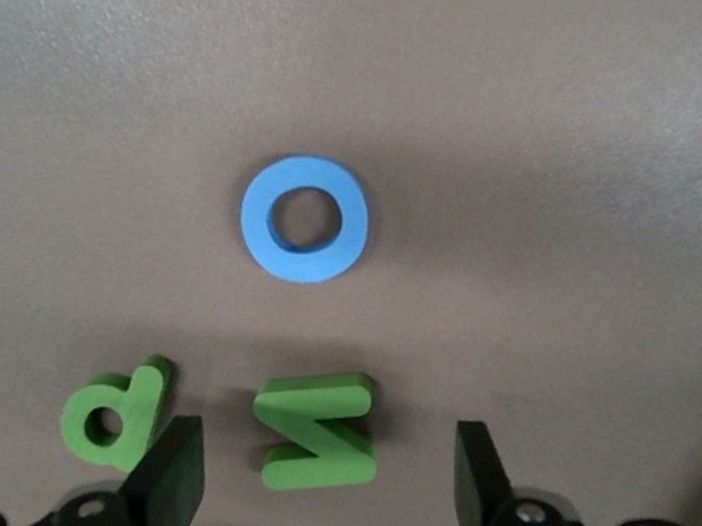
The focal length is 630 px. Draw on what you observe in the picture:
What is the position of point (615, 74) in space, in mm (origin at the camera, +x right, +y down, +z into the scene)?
(69, -49, 157)

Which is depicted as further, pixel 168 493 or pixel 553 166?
pixel 553 166

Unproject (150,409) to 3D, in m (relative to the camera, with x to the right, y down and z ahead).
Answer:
(-0.054, 0.039, 0.171)

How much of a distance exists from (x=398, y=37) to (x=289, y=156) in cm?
4.1

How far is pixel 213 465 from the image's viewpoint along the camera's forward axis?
184 mm

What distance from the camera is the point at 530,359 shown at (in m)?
0.176

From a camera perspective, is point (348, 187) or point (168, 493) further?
point (348, 187)

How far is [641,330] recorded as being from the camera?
6.86 inches

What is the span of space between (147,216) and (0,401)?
69 millimetres

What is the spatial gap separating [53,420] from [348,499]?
3.43 inches

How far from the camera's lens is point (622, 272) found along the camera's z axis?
0.558ft

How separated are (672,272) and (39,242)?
17.2 centimetres

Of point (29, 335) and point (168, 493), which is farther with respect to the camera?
point (29, 335)

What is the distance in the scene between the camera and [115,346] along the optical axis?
17.4 centimetres

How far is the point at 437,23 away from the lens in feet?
0.504

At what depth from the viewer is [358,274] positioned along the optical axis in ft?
0.557

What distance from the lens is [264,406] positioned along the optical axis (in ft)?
0.558
